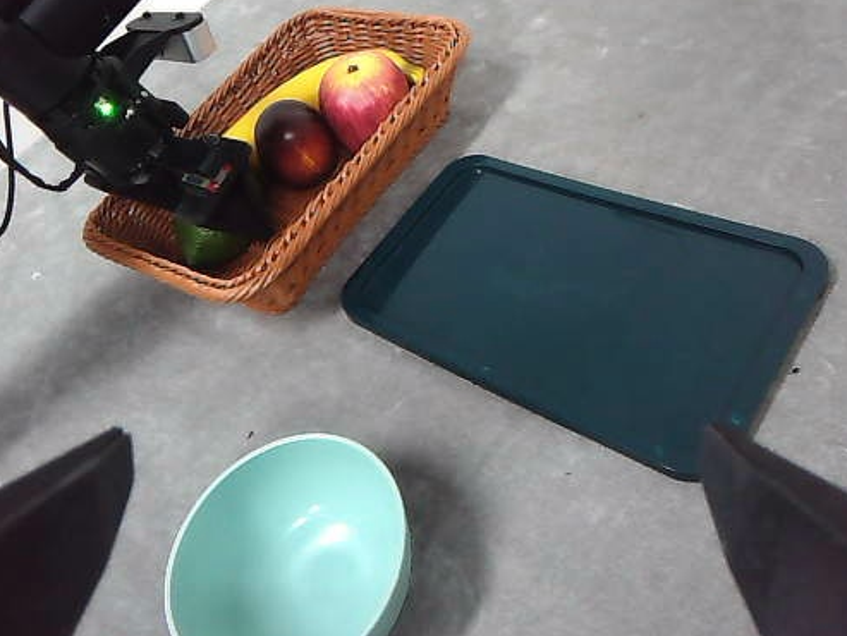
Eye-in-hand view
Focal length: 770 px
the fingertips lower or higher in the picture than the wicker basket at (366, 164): Lower.
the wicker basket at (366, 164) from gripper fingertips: 40.8 cm.
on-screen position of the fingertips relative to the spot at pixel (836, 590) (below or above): Above.
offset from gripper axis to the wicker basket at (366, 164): 3.3 cm to the left, 5.3 cm down.
